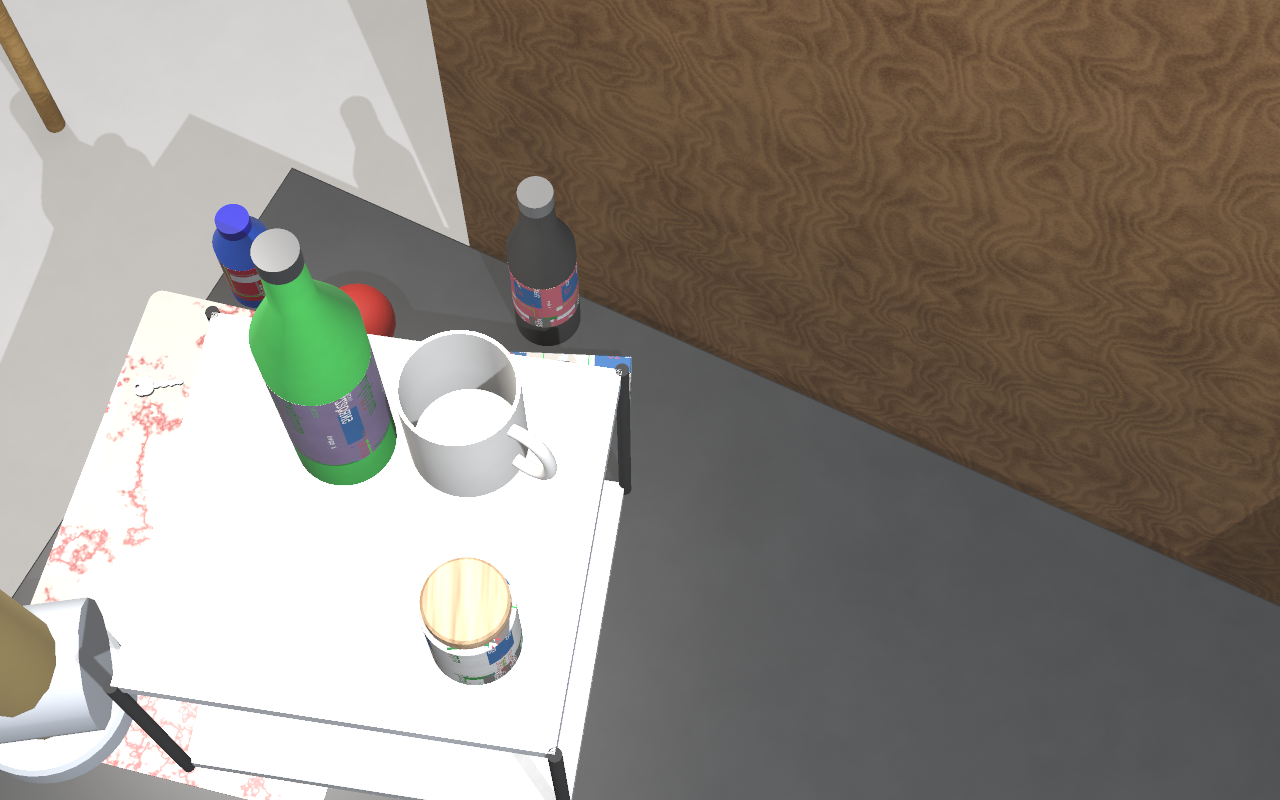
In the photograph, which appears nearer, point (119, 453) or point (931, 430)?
point (119, 453)

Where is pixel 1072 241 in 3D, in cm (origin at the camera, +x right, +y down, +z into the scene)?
(41.3, -15.1, 181.5)

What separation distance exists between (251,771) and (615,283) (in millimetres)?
968

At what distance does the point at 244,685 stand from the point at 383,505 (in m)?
0.164

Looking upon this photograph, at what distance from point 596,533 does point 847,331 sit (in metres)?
0.638

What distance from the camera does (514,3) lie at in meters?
1.913

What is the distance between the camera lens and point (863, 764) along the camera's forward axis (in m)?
1.591

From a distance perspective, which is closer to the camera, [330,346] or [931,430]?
[330,346]

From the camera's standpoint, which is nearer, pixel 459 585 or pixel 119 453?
pixel 459 585

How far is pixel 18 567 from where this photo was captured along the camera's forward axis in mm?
2459

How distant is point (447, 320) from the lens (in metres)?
1.756

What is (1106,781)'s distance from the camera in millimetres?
1585

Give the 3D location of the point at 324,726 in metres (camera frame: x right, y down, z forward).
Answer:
(-0.263, 0.273, 1.588)

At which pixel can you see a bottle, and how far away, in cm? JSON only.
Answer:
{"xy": [543, 267], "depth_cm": 161.1}

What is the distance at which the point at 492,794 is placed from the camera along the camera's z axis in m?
1.565

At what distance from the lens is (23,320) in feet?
8.530

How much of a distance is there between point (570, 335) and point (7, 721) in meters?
0.590

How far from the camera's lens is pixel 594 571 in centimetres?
164.2
